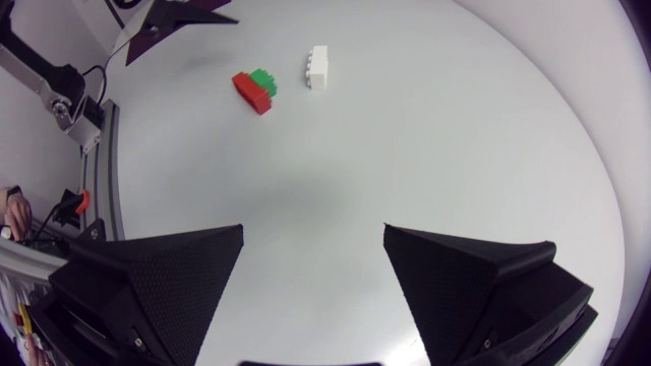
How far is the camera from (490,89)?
0.288 metres

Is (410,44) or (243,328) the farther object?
(410,44)

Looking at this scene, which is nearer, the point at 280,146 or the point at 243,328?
the point at 243,328

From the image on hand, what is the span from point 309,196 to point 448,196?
6.02 inches

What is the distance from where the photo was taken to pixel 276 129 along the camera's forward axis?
27.8cm

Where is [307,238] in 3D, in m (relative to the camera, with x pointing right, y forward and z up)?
(-0.009, 0.222, -0.066)

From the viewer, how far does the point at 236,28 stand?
400mm

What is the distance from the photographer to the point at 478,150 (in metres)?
0.246

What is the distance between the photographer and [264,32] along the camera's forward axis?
0.380m

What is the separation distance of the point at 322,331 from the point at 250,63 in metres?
0.382

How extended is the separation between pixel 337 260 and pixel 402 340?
10.9cm

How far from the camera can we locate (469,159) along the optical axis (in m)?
0.242

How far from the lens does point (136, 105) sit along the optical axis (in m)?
0.340

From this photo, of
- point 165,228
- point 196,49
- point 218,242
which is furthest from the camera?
point 196,49

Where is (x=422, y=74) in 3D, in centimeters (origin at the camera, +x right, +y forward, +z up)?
(16.0, 30.4, 14.6)

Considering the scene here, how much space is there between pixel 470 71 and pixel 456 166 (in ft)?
0.664

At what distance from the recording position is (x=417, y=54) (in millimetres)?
325

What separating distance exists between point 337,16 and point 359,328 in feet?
1.643

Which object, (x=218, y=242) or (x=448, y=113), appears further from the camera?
(x=448, y=113)

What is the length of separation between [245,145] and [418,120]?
21.8 cm

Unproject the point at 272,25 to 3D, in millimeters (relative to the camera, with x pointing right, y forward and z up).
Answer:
(-89, 388, 287)

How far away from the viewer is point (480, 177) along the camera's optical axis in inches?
9.11

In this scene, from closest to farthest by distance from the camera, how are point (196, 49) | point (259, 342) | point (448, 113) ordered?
1. point (259, 342)
2. point (448, 113)
3. point (196, 49)
